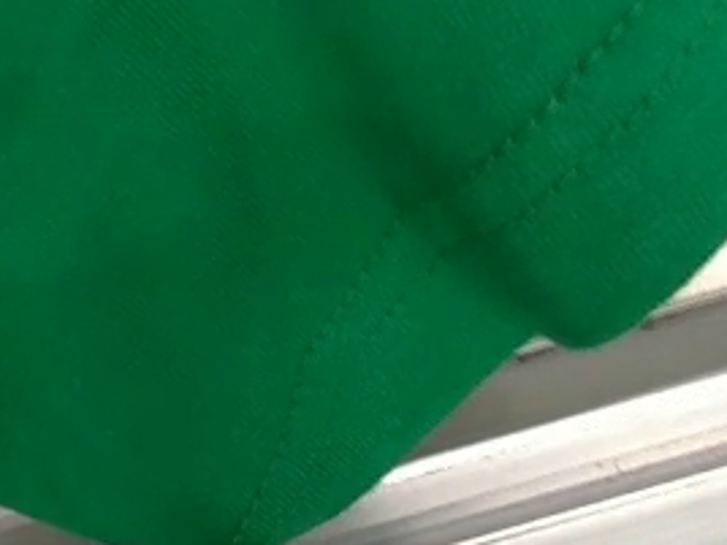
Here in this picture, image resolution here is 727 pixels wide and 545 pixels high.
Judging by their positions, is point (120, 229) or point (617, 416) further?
point (617, 416)

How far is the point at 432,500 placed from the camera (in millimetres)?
147

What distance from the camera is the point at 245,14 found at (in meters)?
0.11

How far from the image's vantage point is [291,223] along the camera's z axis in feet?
0.39

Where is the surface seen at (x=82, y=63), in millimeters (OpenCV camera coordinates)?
(-29, -21, 109)

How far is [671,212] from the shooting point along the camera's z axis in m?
0.11

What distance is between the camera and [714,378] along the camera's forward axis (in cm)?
14.8

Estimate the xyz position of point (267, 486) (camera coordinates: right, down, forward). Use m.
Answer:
(-0.012, 0.027, 0.132)

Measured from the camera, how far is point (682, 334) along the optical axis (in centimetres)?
14.4

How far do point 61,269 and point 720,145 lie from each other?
2.77 inches

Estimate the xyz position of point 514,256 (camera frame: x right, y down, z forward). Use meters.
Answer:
(0.015, -0.001, 0.113)

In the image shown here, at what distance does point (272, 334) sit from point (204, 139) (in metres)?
0.03

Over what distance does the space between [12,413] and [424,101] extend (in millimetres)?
60

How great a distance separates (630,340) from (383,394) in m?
0.04

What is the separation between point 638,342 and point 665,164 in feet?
0.14

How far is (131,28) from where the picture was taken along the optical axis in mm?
108

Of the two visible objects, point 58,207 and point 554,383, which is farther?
point 554,383

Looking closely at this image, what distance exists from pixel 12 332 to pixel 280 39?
4.5 cm

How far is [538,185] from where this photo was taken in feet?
0.35

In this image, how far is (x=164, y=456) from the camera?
128mm
